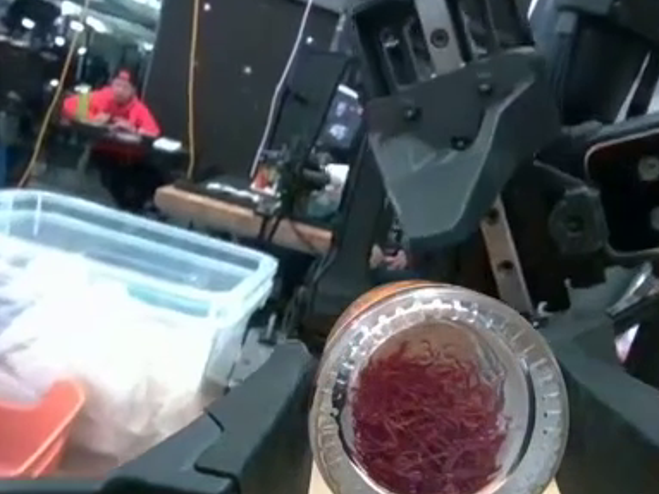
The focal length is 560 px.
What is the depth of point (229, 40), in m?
3.018
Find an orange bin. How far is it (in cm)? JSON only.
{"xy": [14, 438], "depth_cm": 40.2}
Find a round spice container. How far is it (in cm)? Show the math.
Position in the image: (439, 410)
Opposite edges: (316, 392), (565, 438)
Span in pixels = sqrt((565 - 316)^2 + (438 - 392)^2) = 253 px
Physical span ≈ 4.0 cm
Distance = focal length * physical span / span in pixels = 560 * 4.0 / 253 = 8.9 cm
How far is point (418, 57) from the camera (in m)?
0.187
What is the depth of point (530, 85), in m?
0.163
